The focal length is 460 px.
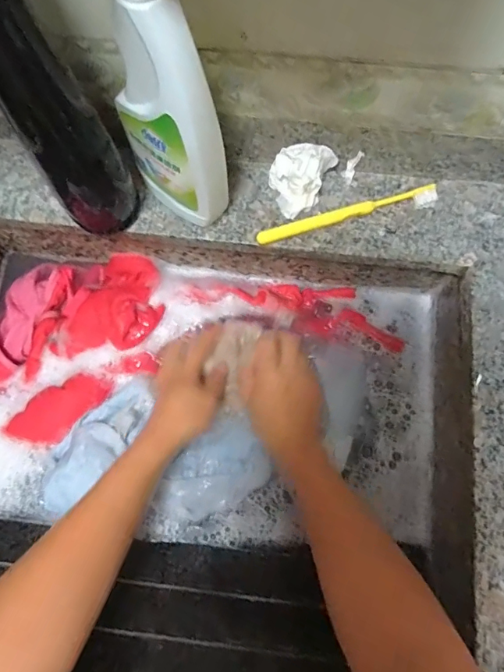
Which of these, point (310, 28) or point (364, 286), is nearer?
point (310, 28)

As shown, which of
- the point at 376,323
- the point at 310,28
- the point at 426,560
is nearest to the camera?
the point at 310,28

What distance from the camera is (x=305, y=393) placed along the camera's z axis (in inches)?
18.14

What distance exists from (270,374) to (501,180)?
0.292 meters

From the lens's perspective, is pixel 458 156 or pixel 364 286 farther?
pixel 364 286

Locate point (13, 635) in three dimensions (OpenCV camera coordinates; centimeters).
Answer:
(-14.7, 18.4, 28.0)

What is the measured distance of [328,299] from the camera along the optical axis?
1.715ft

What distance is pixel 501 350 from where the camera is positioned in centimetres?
40.2

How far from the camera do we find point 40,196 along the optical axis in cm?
44.3

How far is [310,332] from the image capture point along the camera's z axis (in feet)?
1.668

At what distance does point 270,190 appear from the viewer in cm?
44.6

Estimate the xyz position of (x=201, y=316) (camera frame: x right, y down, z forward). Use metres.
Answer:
(-0.056, -0.021, 0.506)

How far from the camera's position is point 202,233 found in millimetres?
434

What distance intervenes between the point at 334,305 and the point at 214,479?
0.755ft

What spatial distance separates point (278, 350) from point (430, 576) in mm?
266

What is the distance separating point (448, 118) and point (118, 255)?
347mm

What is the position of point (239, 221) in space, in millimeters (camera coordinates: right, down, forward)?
(-12, -111, 437)

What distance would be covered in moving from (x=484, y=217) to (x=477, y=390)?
170 millimetres

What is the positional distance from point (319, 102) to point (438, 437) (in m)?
0.341

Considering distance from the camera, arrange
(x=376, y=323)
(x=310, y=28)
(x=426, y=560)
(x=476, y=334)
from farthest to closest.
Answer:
1. (x=376, y=323)
2. (x=426, y=560)
3. (x=476, y=334)
4. (x=310, y=28)

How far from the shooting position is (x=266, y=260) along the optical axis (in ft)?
1.603

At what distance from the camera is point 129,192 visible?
412mm

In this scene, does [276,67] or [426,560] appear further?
[426,560]
